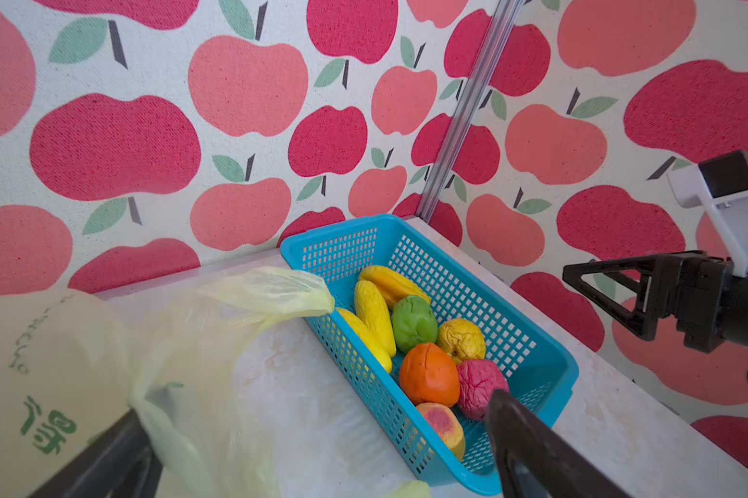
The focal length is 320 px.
Centering the claw on the plastic bag at [182, 405] means moving it 4.5 centimetres to the left and 0.4 centimetres down.
The gap from the gripper tips to the teal basket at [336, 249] is around 44.3 centimetres.
